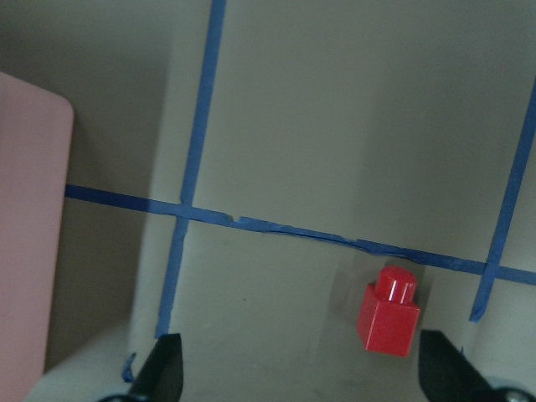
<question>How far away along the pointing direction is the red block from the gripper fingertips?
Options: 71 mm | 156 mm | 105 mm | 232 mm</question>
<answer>105 mm</answer>
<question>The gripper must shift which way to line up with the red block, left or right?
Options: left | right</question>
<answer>right</answer>
